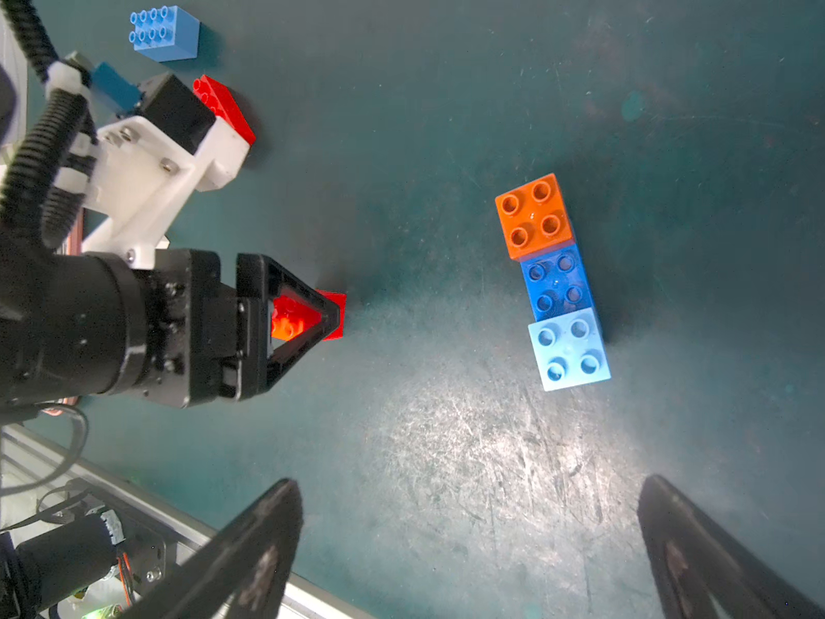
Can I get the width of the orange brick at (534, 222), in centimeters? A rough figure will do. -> roughly 3cm
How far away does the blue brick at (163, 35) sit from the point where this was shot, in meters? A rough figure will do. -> roughly 0.32m
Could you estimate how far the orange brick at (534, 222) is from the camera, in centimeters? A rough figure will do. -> roughly 17cm
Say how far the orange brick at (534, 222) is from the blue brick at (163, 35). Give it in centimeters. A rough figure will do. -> roughly 39cm
